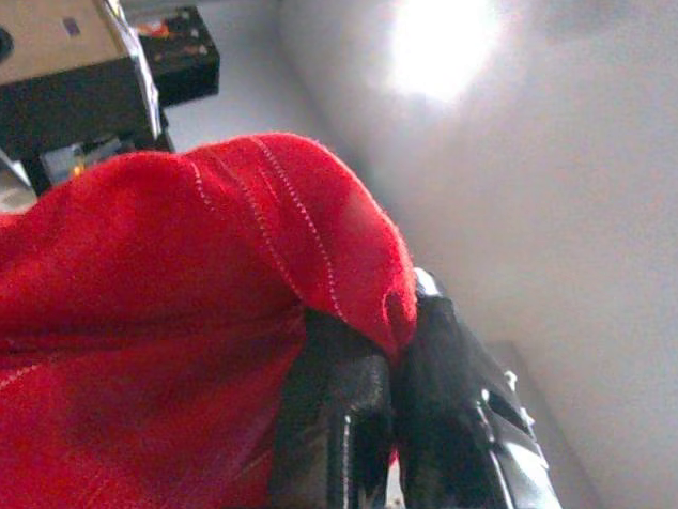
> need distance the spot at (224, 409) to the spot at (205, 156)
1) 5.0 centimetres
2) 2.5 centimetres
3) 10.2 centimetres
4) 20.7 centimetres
1) 5.0 centimetres
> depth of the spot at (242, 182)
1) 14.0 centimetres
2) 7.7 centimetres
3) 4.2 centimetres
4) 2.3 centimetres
2) 7.7 centimetres
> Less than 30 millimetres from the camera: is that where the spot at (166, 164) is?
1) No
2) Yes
1) No
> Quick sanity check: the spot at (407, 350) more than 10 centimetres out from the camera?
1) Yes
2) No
2) No
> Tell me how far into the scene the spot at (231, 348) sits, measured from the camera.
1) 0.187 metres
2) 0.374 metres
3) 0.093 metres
3) 0.093 metres
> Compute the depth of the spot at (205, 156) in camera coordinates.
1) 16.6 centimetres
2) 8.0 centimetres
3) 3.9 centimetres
2) 8.0 centimetres
